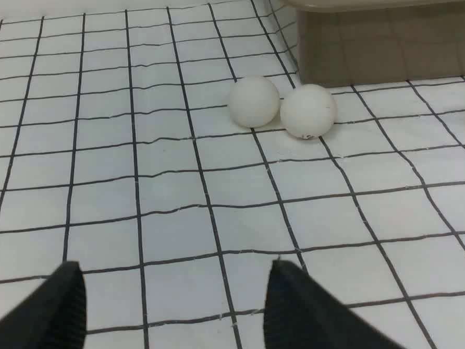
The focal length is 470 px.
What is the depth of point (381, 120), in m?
0.38
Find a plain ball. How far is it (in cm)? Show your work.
Position in the image: (254, 101)
Opposite edges: (229, 102), (280, 102)
Span in the image = 280 − 229 = 51 px
Physical span ≈ 3.9 cm
Distance = focal length × physical span ÷ span in the image = 470 × 3.9 ÷ 51 = 35.9 cm
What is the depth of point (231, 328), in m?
0.25
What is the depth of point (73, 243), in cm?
30.2
